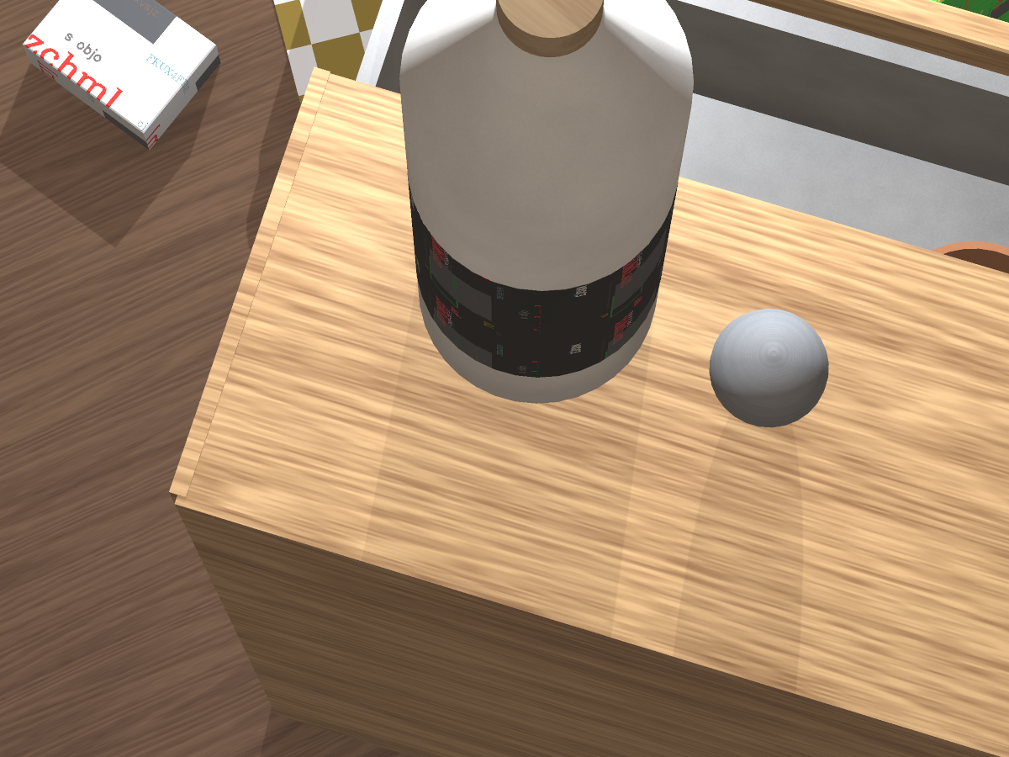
In camera coordinates, the ball at column 768, row 367 has a depth of 1.15 m.
In camera coordinates, the spot at pixel column 935, row 694 has a depth of 1.16 m.
In camera coordinates, the box at column 124, row 60 has a depth of 1.76 m.
